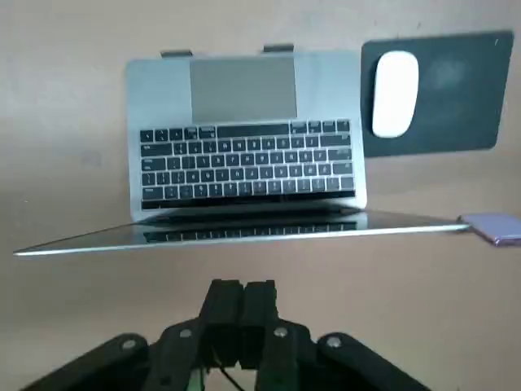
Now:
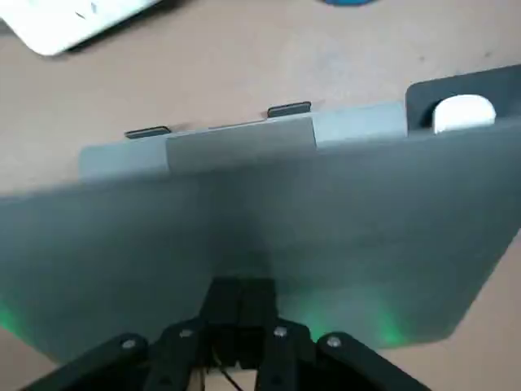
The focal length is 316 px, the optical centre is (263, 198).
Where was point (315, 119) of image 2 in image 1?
[295, 57]
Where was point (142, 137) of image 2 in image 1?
[172, 56]
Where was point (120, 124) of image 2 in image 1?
[155, 48]
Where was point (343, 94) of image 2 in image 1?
[317, 43]
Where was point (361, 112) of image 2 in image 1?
[327, 55]
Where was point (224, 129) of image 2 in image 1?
[231, 57]
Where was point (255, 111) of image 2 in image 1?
[254, 48]
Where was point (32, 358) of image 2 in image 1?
[71, 225]
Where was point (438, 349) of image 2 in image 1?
[370, 243]
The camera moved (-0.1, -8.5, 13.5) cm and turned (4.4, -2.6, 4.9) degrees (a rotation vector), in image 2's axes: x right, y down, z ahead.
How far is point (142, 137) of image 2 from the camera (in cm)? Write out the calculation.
Match in image 1: (172, 56)
Lens distortion: small
With the camera's turn undone = (172, 56) rotated by (-4.4, 2.6, -4.9) degrees = (180, 93)
Disparity in y = 93 − 137 = -44 px
Pixels from centre = 93 − 198 = -105 px
Depth = (focal length × move down − pixels from centre × move ahead) / disparity = (316 × (-8.5) − (-105) × 13.5) / (-44) = (-2686 − (-1417.5)) / (-44) = -1268.5 / (-44) = 28.8 cm
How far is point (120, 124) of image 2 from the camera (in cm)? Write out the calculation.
Match in image 1: (155, 48)
Lens distortion: small
With the camera's turn undone = (155, 48) rotated by (-4.4, 2.6, -4.9) degrees = (163, 87)
Disparity in x = 163 − 120 = 43 px
Pixels from centre = 163 − 263 = -100 px
Depth = (focal length × move right − pixels from centre × move ahead) / disparity = (316 × (-0.1) − (-100) × 13.5) / 43 = (-31.6 − (-1350)) / 43 = 1318.4 / 43 = 30.7 cm
